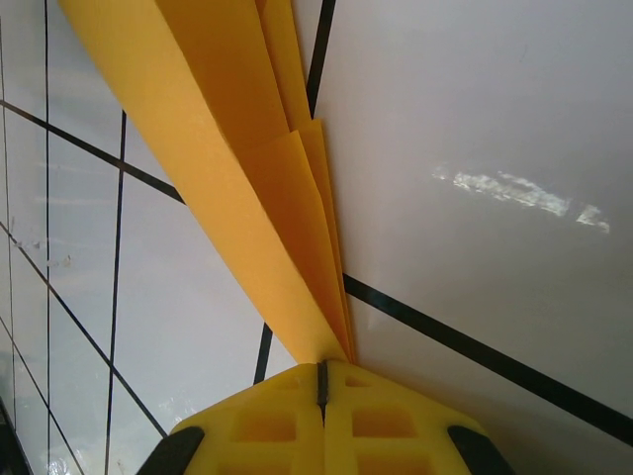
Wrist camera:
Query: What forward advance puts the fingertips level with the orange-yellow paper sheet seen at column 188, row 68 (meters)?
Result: 0.016 meters
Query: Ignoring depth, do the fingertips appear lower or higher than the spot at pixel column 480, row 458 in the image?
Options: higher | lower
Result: higher
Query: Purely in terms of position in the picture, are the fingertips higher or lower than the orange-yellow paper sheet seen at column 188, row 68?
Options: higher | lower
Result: lower
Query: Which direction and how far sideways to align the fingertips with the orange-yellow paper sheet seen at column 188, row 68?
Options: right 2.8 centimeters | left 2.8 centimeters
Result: left 2.8 centimeters
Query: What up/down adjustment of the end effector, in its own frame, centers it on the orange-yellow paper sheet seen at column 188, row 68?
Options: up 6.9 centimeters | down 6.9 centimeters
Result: up 6.9 centimeters
